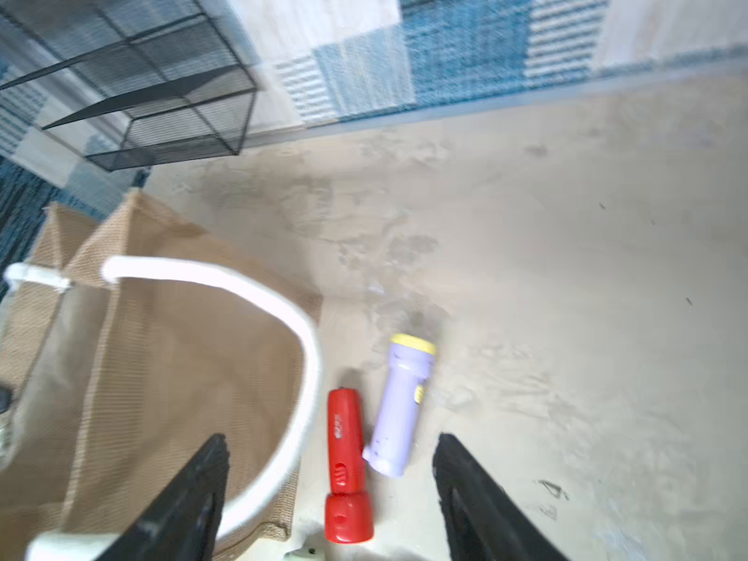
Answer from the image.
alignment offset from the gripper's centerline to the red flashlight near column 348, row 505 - 0.013 m right and 0.206 m down
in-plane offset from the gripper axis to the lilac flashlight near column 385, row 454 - 0.047 m right and 0.175 m down
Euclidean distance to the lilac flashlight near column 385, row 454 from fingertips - 0.223 m
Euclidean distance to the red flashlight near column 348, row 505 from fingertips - 0.231 m
